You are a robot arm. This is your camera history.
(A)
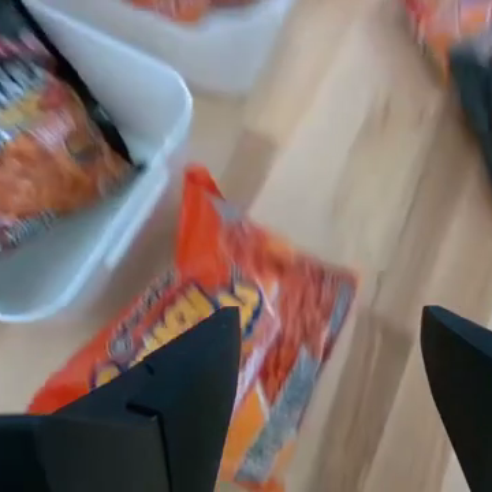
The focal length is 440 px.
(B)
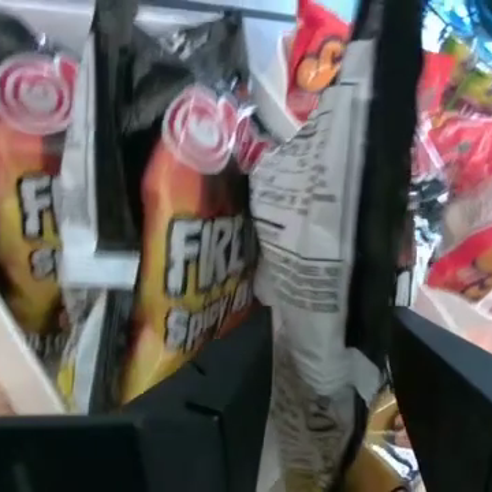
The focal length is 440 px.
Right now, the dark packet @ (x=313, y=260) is 23 mm from the gripper tips.
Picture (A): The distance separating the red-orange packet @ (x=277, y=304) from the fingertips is 121 mm.
